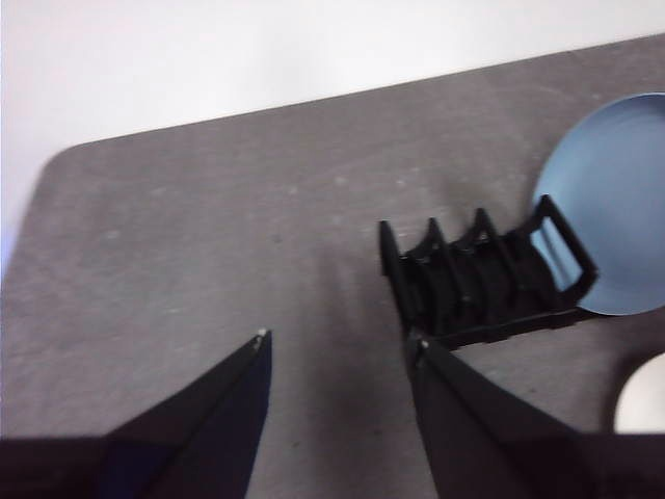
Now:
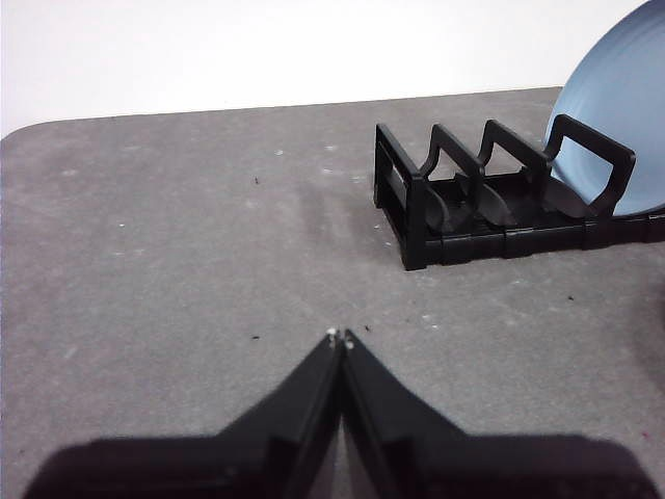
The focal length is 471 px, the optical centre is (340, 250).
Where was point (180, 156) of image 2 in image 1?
[204, 202]
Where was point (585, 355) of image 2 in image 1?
hidden
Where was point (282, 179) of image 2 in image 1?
[298, 235]
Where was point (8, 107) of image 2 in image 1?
[31, 138]
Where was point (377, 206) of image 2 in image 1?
[383, 274]
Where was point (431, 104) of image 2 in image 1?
[436, 93]
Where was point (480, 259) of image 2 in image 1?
[467, 344]
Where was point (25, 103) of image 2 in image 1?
[46, 133]
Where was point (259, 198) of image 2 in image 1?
[281, 265]
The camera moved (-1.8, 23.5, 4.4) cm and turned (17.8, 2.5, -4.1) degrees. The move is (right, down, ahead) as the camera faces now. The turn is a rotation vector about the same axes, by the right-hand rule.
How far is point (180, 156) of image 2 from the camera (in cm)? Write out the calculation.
Same point in image 1: (204, 202)
Lens distortion: small
With the camera's turn undone = (204, 202) rotated by (-17.8, -2.5, 4.1) degrees = (178, 339)
Shift in y = 339 - 156 = 183 px
Pixels from centre = 339 - 250 = 89 px
Depth = (focal length * move down - pixels from centre * move ahead) / shift = (471 * 23.5 - 89 * 4.4) / 183 = (11068.5 - 391.6) / 183 = 10676.9 / 183 = 58.3 cm
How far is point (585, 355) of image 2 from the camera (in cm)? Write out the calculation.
Same point in image 1: hidden, so can't triangulate
Depth ≈ 28.9 cm
